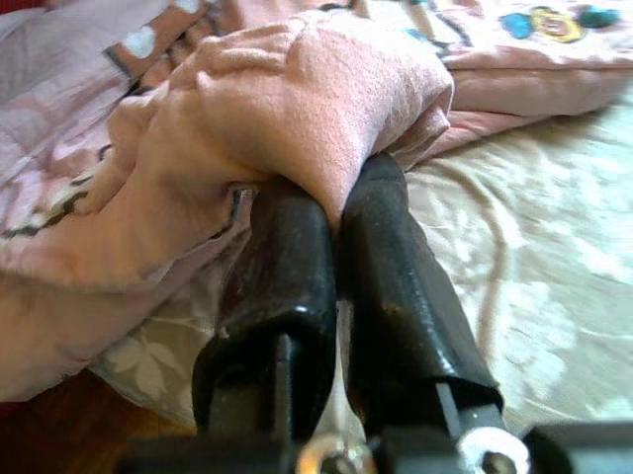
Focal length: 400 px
What's the extra depth of pixel (x=597, y=93) beyond pixel (x=294, y=145)? Measure in cm. Just the number.
Answer:
37.1
How much distance separates the camera from pixel (x=520, y=14)? Measure in cm. Just the number.
Answer:
53.0
So how far away from us is pixel (x=611, y=304) in this picture? Measure in cm. Just the number.
Answer:
36.2
Give me the depth of pixel (x=564, y=63). Measure in cm. Just the number.
Answer:
41.3
